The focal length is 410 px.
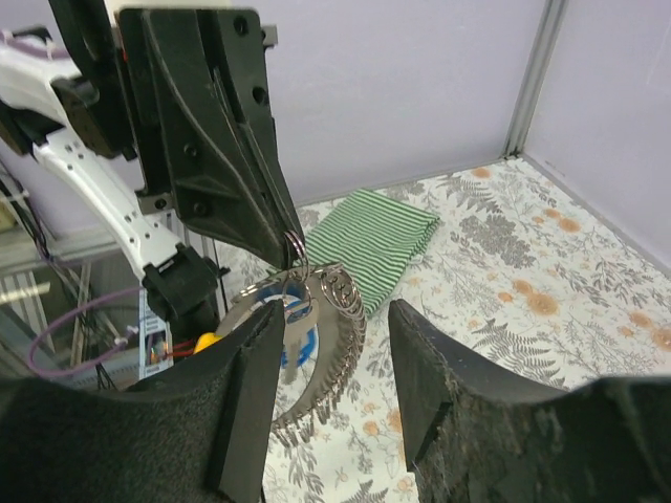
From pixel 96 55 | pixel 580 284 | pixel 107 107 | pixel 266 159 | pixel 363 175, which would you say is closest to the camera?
pixel 266 159

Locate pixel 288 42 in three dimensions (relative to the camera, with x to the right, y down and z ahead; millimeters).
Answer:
(-84, -356, 678)

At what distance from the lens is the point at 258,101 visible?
193mm

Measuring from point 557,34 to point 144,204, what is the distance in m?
0.89

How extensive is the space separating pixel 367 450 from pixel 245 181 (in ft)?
1.37

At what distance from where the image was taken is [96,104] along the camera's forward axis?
278 millimetres

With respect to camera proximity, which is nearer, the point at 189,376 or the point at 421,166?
the point at 189,376

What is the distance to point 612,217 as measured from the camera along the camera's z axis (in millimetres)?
779

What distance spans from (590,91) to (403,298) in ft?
1.78

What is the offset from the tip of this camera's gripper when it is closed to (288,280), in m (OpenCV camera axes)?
(-0.021, -0.008, 0.026)

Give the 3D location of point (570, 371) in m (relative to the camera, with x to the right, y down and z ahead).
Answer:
(0.316, 0.157, 0.555)

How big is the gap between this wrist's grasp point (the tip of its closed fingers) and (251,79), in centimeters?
11.5

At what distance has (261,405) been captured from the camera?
0.10m

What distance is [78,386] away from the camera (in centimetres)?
55.5

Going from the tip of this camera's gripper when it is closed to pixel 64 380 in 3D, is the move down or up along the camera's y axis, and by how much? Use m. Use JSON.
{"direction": "down", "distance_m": 0.153}

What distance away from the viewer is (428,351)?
9.5cm

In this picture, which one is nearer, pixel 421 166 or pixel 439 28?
pixel 439 28

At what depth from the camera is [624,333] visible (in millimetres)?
596

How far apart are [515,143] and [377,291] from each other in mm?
578

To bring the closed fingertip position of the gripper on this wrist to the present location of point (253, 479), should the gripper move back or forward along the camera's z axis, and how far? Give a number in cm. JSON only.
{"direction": "back", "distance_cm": 5.3}

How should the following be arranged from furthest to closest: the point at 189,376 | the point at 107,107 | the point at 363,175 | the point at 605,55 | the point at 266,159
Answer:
the point at 363,175 > the point at 605,55 > the point at 107,107 > the point at 266,159 > the point at 189,376

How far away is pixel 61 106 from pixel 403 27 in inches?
23.24

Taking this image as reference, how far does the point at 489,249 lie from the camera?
0.73 meters

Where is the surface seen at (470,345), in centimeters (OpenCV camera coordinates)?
(18.8, 12.8, 58.9)

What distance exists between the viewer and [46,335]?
0.61 m

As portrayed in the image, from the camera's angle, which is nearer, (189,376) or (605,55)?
(189,376)

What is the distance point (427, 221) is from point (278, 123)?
33.3 centimetres
